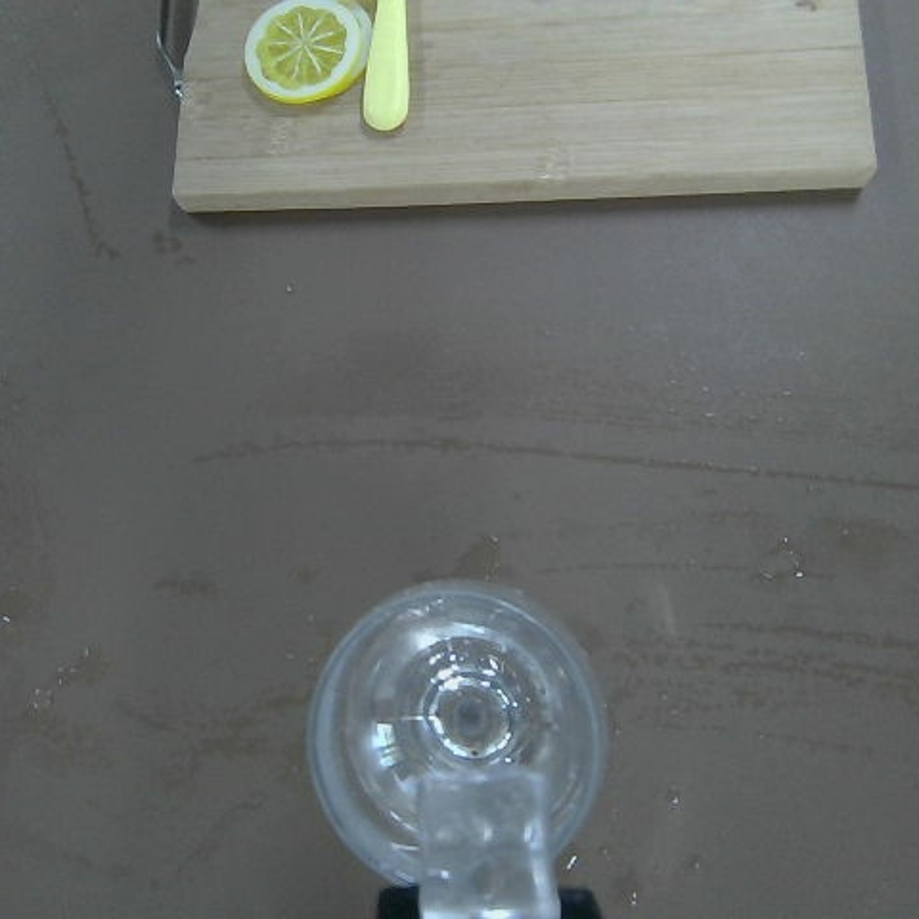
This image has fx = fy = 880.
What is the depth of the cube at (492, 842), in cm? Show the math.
Real size ≈ 2.5 cm
Opposite edges: (420, 842), (548, 842)
Apparent size = 548 - 420 = 128 px
Depth = focal length * real size / apparent size = 880 * 2.5 / 128 = 17.2 cm
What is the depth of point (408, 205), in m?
0.431
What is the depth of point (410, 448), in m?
0.407
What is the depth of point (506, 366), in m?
0.411
